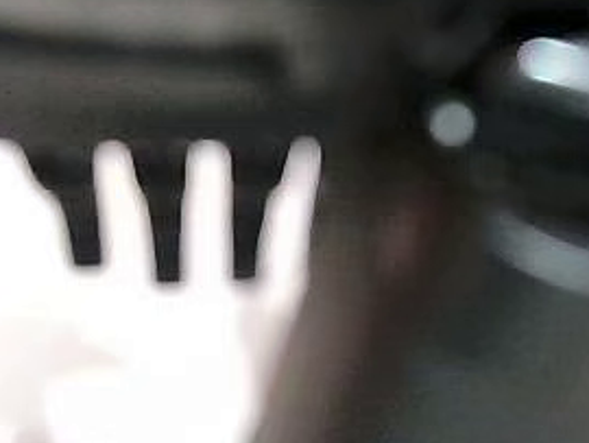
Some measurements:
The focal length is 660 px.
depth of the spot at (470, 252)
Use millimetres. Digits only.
54
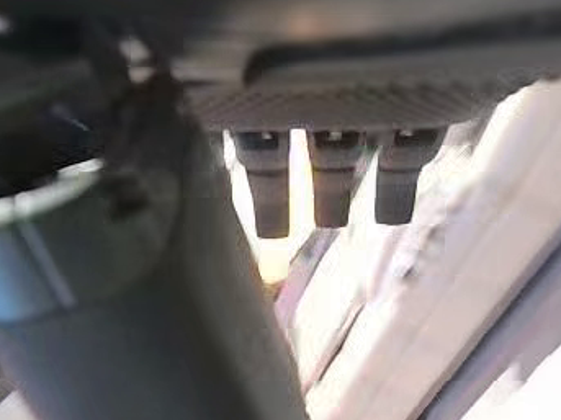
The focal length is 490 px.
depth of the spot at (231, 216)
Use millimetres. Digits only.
66
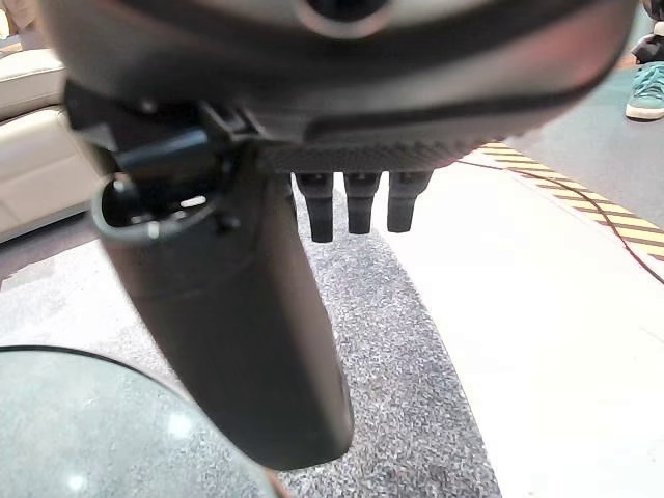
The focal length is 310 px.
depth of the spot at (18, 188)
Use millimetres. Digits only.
782
